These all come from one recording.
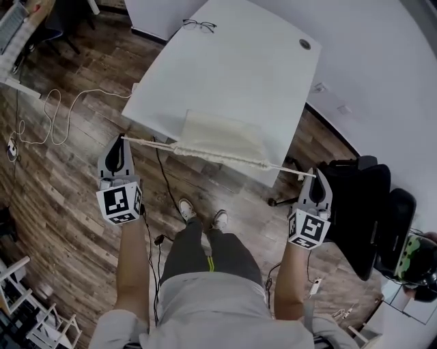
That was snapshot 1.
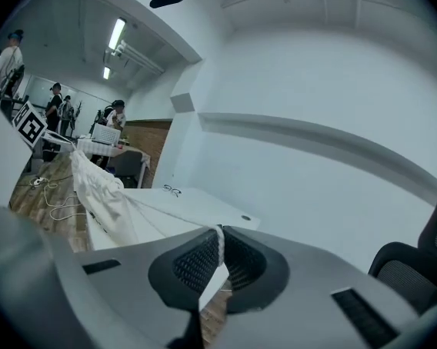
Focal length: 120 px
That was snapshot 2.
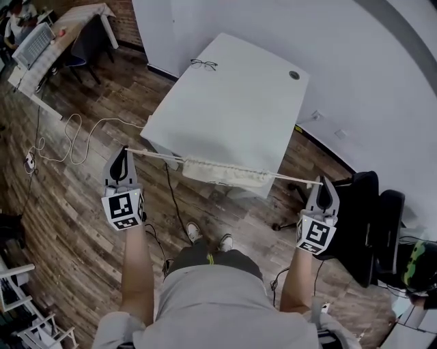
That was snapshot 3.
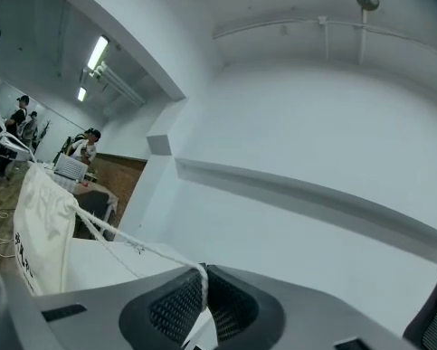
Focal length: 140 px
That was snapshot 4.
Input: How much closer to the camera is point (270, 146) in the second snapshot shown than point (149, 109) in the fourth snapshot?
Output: 1.58 meters
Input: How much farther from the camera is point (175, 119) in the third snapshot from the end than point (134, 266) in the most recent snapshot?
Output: 0.90 meters
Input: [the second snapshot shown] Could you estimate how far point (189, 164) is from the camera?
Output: 1.33 meters
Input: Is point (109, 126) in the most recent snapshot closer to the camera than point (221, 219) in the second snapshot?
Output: No
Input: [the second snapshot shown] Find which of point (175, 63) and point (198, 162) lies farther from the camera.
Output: Point (175, 63)
